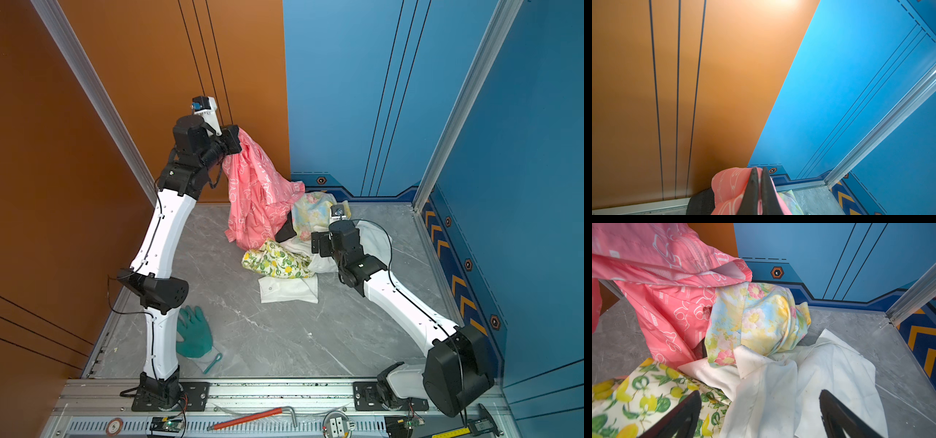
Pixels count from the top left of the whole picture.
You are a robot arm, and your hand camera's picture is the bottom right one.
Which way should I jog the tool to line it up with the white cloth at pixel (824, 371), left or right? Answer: Right.
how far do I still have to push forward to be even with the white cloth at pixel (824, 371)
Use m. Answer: Approximately 0.100 m.
